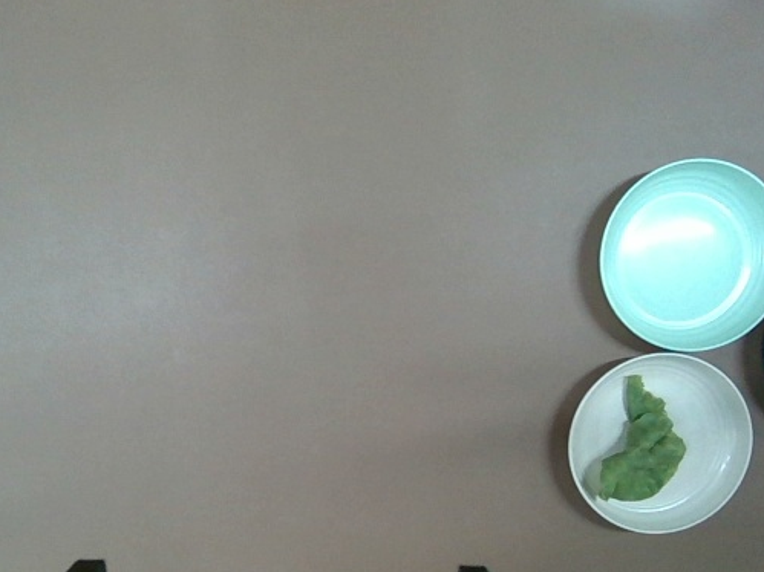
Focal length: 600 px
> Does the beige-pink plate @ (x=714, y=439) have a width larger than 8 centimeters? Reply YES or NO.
YES
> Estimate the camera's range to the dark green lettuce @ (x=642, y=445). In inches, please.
I'd say 24.9 inches.
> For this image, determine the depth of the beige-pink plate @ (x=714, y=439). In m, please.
Depth: 0.647 meters.
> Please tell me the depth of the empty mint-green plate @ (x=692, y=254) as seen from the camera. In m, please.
Roughly 0.632 meters.
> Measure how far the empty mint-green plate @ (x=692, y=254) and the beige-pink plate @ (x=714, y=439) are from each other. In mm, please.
I get 204 millimeters.
